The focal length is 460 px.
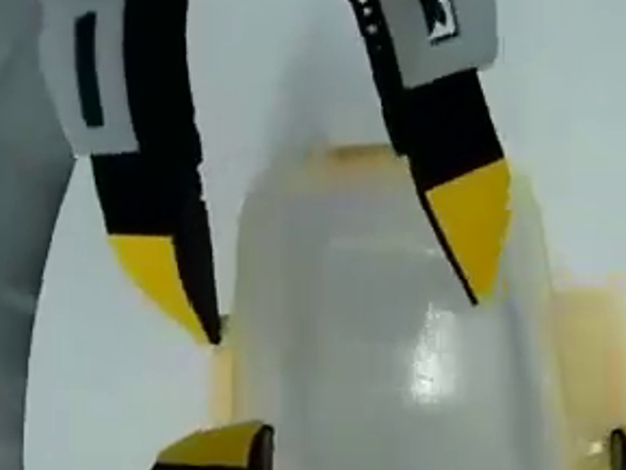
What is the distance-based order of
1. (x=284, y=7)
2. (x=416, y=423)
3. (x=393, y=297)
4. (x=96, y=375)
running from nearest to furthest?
(x=416, y=423) < (x=393, y=297) < (x=96, y=375) < (x=284, y=7)

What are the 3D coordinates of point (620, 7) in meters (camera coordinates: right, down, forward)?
(0.227, -0.179, 0.260)

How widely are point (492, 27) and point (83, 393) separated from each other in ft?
0.90

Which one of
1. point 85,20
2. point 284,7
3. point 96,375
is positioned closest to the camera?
point 85,20

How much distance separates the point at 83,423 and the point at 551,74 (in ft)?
1.18

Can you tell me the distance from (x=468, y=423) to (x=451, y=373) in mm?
25

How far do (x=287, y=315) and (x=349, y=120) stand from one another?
0.391 ft

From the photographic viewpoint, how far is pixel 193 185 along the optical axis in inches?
4.71

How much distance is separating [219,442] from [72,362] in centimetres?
19.8

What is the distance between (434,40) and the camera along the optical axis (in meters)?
0.08

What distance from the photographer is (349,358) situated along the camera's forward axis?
0.697ft

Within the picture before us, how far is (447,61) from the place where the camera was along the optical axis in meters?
0.09

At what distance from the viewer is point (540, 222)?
21.4 cm

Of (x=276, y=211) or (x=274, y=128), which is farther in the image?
(x=274, y=128)

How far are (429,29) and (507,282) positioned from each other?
0.16 metres

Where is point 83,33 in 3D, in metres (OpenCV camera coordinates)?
(-0.056, -0.043, 0.088)

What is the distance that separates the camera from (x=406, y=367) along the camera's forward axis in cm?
20.4

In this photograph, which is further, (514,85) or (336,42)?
(336,42)

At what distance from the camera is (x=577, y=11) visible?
266 millimetres

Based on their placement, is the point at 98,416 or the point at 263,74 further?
the point at 263,74

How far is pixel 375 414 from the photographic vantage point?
199 mm

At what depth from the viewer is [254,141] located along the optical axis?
276 mm

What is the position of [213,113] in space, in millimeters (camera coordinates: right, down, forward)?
(-69, -78, 294)
